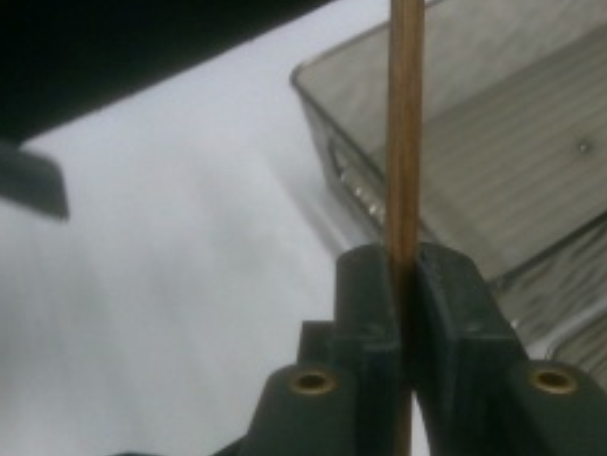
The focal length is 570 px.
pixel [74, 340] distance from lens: 31.0 centimeters.
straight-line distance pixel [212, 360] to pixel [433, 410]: 21.4 centimeters.
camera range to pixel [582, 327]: 16.9 centimeters.
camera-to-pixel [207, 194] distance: 35.2 centimeters.
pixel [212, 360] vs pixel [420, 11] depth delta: 18.8 centimeters.
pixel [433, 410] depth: 8.0 centimeters.
